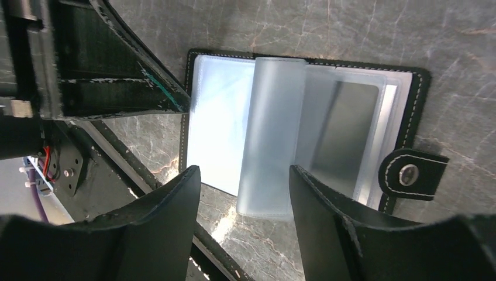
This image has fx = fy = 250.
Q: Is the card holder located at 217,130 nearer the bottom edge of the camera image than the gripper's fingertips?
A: no
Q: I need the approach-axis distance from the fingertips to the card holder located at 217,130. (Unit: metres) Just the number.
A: 0.042
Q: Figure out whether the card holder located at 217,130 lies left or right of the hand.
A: left
